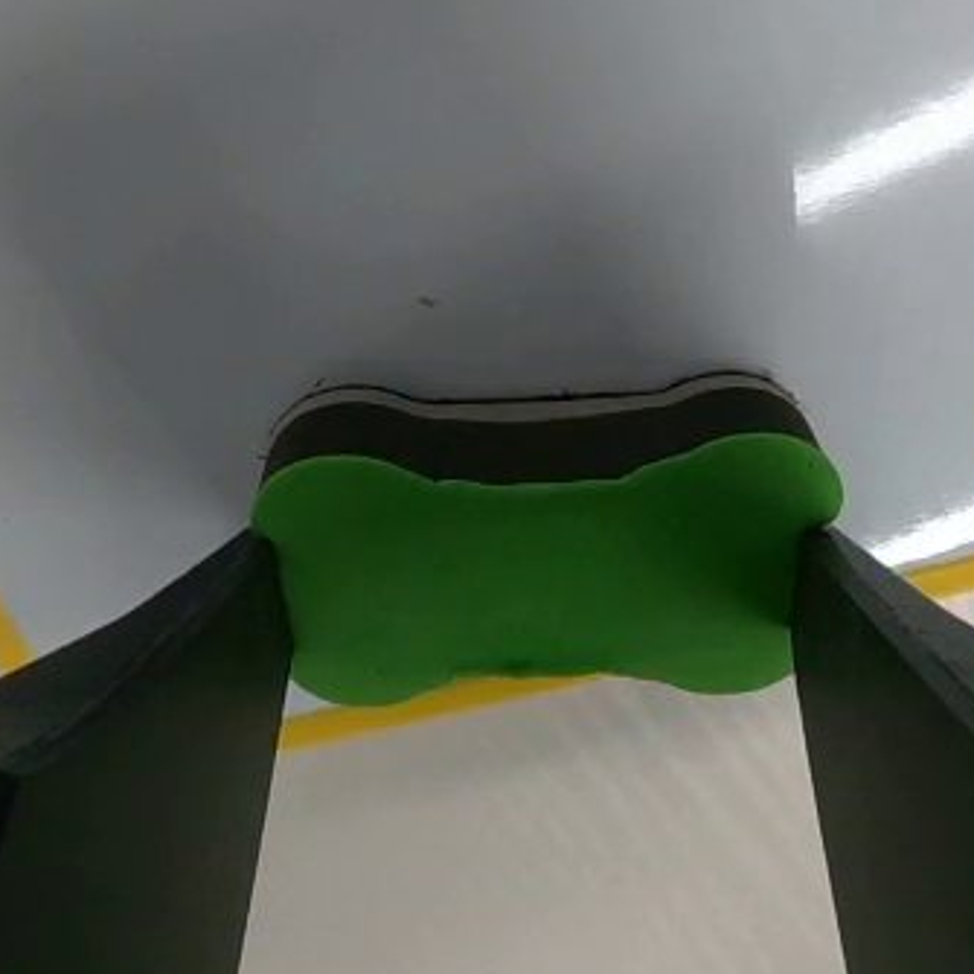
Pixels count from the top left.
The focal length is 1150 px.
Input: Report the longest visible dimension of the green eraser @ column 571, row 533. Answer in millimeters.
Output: Around 65 millimeters.
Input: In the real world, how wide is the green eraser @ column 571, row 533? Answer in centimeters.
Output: Around 3.6 centimeters.
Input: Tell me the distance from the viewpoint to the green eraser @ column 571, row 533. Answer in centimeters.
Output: Around 13.9 centimeters.
